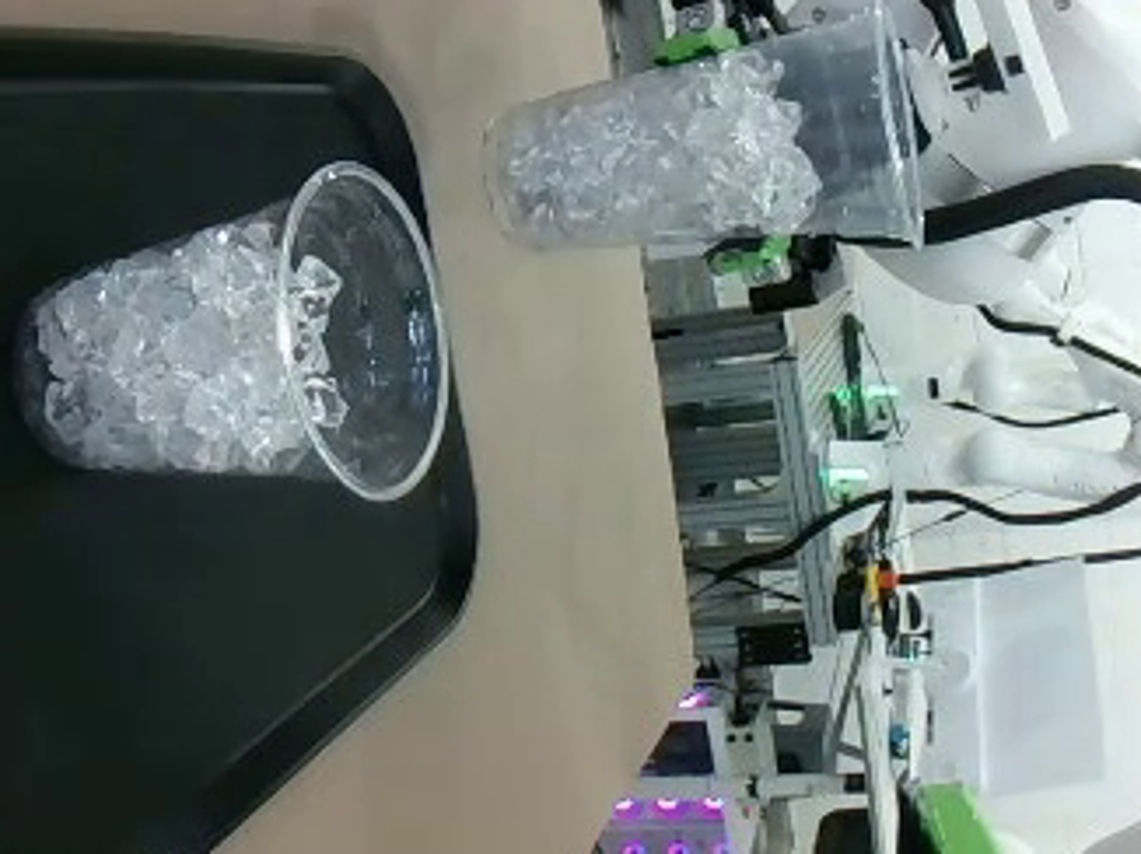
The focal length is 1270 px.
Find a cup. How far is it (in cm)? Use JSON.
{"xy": [274, 341], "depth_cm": 32.0}
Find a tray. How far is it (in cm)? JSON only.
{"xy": [145, 645], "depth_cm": 40.2}
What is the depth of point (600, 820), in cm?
79.7
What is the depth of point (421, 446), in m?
0.368
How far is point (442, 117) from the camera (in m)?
0.650
